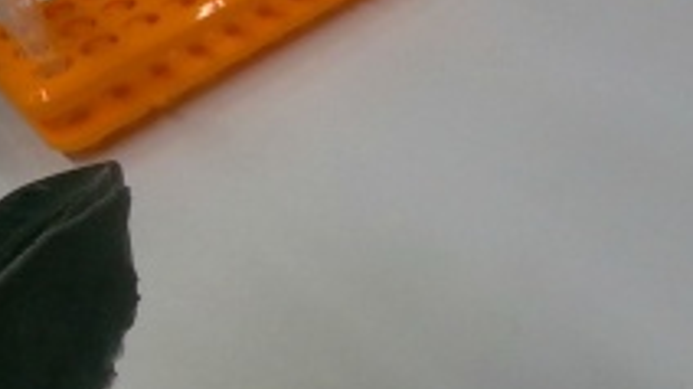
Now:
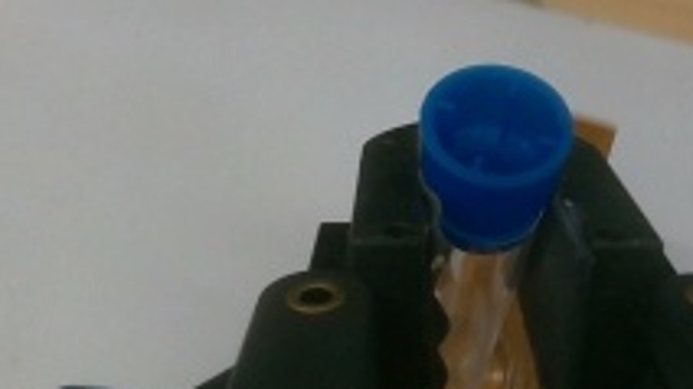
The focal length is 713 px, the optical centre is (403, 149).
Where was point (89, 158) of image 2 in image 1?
[558, 164]
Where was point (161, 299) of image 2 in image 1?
[646, 306]
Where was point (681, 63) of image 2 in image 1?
out of view
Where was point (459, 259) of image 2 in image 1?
out of view
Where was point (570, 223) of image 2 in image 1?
on the gripper
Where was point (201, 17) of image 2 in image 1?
[646, 54]
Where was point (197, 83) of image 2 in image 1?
[652, 114]
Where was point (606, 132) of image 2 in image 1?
out of view
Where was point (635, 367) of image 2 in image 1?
on the gripper
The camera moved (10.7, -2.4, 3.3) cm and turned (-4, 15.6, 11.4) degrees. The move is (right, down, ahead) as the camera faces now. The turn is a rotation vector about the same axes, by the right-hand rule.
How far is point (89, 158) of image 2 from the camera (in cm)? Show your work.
Same point in image 1: (558, 164)
Lens distortion: small
Corrected for the turn = (558, 164) rotated by (4, -15.6, -11.4) degrees = (358, 103)
Parallax in x = 358 - 89 = 269 px
Pixels from centre = 358 - 403 = -45 px
Depth = (focal length × move right - pixels from centre × move ahead) / parallax = (713 × 10.7 - (-45) × 3.3) / 269 = (7629.1 - (-148.5)) / 269 = 7777.6 / 269 = 28.9 cm
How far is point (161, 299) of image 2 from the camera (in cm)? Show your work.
Same point in image 1: (646, 306)
Lens distortion: small
Corrected for the turn = (646, 306) rotated by (4, -15.6, -11.4) degrees = (462, 218)
Parallax in x = 462 - 161 = 301 px
Pixels from centre = 462 - 403 = 59 px
Depth = (focal length × move right - pixels from centre × move ahead) / parallax = (713 × 10.7 - 59 × 3.3) / 301 = (7629.1 - 194.7) / 301 = 7434.4 / 301 = 24.7 cm
